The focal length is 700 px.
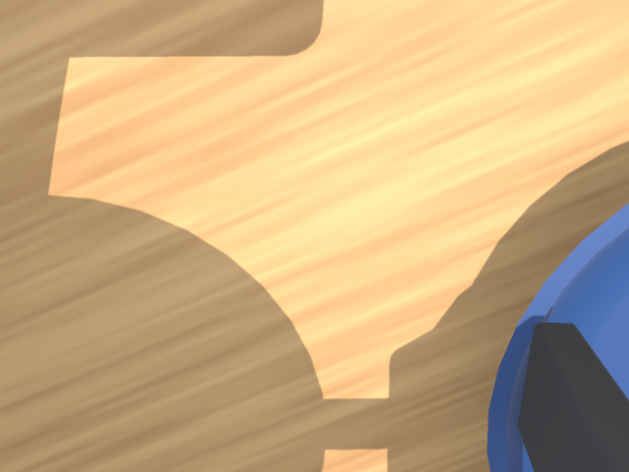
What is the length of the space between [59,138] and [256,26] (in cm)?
3.5

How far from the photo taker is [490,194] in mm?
114

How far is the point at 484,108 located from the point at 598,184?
0.023 m

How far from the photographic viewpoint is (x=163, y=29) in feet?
0.342

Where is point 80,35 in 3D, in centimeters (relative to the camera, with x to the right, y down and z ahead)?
(-3.4, -2.9, 10.4)

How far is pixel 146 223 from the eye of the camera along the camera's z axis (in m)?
0.114

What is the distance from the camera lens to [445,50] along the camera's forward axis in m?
0.106

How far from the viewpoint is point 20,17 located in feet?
0.338

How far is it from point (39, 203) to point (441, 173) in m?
0.064

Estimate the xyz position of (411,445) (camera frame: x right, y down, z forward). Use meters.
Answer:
(0.018, 0.039, 0.130)

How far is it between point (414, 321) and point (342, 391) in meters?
0.018

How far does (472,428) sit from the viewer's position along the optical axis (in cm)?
12.9

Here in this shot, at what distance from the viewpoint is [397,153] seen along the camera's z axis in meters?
0.111

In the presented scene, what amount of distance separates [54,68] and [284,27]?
3.5 centimetres

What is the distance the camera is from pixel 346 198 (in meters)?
0.114

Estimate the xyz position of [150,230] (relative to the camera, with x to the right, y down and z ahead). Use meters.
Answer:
(-0.026, -0.001, 0.114)

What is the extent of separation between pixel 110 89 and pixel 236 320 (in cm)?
4.2

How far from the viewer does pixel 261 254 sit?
116 mm
